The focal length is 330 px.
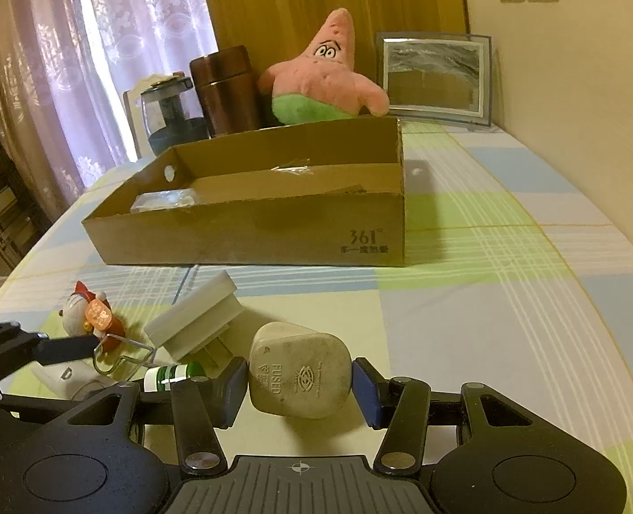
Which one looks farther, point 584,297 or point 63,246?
point 63,246

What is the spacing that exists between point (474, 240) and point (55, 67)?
1964 mm

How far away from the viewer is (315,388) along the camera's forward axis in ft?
0.417

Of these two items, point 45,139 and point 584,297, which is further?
point 45,139

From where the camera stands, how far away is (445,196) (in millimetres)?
336

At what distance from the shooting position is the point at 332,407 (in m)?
0.128

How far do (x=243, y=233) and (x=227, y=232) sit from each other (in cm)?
1.5

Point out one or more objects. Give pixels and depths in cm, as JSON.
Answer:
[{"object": "cream fused plug", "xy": [301, 371], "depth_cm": 12.8}, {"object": "checked tablecloth", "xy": [501, 311], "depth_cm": 20.6}]

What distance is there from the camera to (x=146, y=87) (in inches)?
43.83

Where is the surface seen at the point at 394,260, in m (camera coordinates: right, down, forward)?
(0.060, 0.002, 0.255)

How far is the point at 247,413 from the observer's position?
176 mm

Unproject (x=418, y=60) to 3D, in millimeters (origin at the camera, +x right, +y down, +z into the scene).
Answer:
(186, -358, 509)

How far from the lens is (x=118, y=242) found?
1.006 ft

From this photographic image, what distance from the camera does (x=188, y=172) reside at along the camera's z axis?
48.2 centimetres

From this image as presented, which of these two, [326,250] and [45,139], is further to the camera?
[45,139]

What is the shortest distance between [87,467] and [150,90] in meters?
0.639

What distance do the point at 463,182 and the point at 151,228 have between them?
0.340 m

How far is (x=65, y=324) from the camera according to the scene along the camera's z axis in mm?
216
